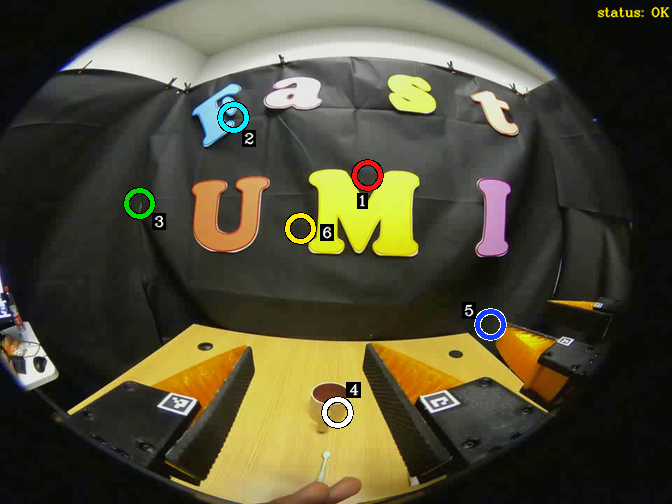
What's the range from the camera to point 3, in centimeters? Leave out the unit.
57.2
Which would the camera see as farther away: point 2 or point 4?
point 2
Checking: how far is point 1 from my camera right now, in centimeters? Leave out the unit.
66.1
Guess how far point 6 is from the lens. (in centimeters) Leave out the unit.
67.7
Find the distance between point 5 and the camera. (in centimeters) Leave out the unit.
68.9
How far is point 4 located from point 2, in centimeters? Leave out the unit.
106.0
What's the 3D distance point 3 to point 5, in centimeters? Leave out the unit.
144.4
